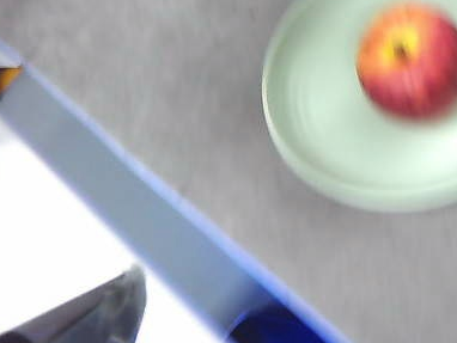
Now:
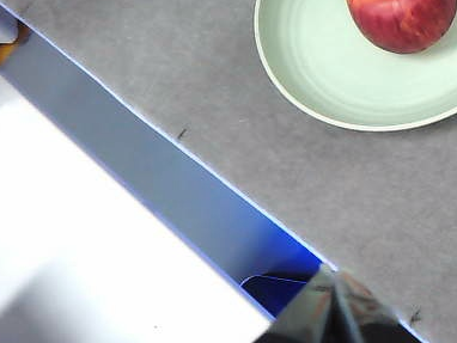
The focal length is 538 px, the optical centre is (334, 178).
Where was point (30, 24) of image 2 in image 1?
[34, 71]
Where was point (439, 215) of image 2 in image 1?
[446, 292]
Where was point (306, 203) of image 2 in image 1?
[309, 272]
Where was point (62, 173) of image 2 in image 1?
[59, 228]
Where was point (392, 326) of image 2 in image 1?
on the gripper
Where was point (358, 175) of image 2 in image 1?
[363, 244]
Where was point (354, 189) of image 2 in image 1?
[359, 259]
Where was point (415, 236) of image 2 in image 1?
[421, 312]
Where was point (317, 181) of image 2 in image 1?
[321, 248]
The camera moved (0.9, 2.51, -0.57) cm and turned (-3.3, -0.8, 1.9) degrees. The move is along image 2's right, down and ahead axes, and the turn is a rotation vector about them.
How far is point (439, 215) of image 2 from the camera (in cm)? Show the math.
Match in image 1: (446, 292)
Lens distortion: small
With the camera's turn undone = (446, 292) rotated by (3.3, 0.8, -1.9) degrees = (456, 256)
Disparity in y = 256 - 215 = 41 px
Pixels from centre = 256 - 178 = 78 px
Depth = (focal length * move down - pixels from centre * move ahead) / disparity = (538 * 2.51 - 78 * (-0.57)) / 41 = (1350.38 - (-44.46)) / 41 = 1394.84 / 41 = 34.0 cm
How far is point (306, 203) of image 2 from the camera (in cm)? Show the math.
Match in image 1: (309, 272)
Lens distortion: small
With the camera's turn undone = (309, 272) rotated by (3.3, 0.8, -1.9) degrees = (319, 241)
Disparity in y = 241 - 203 = 38 px
Pixels from centre = 241 - 178 = 63 px
Depth = (focal length * move down - pixels from centre * move ahead) / disparity = (538 * 2.51 - 63 * (-0.57)) / 38 = (1350.38 - (-35.91)) / 38 = 1386.29 / 38 = 36.5 cm
